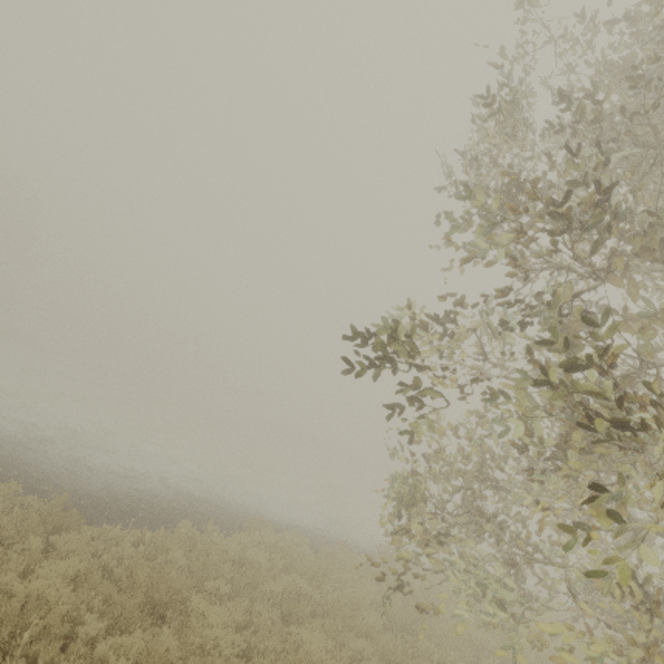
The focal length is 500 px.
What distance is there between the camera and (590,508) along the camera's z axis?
3.81 m

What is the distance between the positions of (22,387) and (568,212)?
89.2 feet

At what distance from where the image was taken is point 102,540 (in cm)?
886

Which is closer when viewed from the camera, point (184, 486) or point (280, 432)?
point (184, 486)

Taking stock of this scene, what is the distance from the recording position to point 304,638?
26.4 ft

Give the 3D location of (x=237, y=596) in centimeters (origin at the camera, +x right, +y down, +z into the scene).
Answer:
(-174, 479, 918)

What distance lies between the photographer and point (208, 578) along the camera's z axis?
9.09 metres

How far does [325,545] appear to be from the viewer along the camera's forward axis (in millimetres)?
16119

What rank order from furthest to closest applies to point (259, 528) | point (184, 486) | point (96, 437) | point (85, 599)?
point (96, 437) > point (184, 486) > point (259, 528) > point (85, 599)

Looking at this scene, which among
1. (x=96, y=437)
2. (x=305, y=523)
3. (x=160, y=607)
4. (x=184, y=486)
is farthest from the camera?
(x=96, y=437)

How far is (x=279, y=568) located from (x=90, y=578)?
457cm

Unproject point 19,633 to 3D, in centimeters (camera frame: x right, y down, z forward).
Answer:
(-359, 344, 570)

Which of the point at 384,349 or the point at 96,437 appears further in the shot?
the point at 96,437

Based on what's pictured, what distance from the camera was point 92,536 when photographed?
9.26 meters

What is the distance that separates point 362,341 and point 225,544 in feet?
25.3

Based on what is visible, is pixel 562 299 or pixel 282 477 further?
pixel 282 477

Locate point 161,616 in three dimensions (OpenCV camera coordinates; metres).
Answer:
(-2.67, 4.42, 7.84)

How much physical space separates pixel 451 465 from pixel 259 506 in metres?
10.6

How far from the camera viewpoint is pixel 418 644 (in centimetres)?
983

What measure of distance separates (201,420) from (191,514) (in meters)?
30.4
